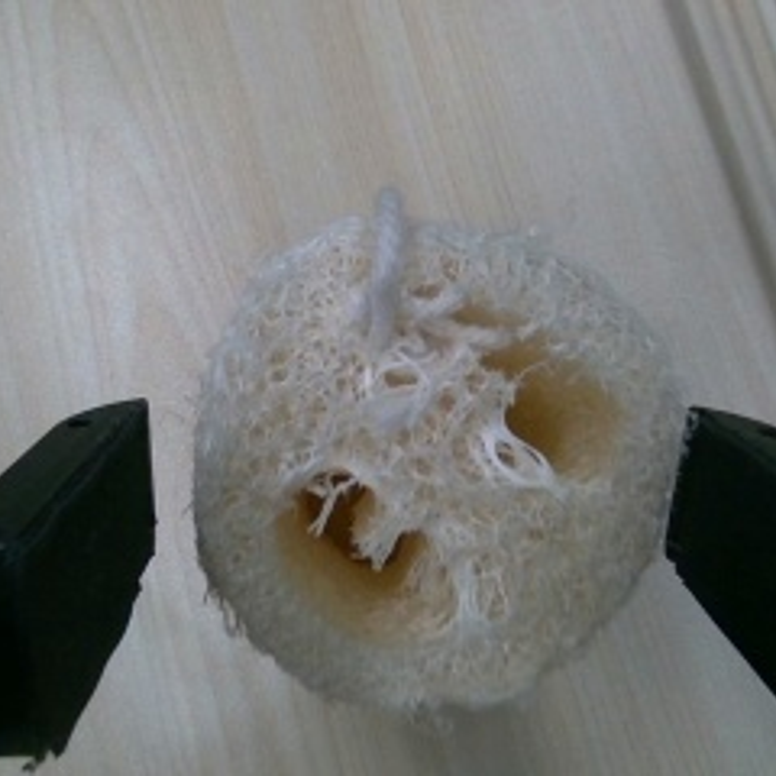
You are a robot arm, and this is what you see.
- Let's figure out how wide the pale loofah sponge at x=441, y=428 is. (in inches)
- Close to 2.3 in.
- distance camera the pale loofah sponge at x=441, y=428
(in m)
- Approximately 0.084 m.
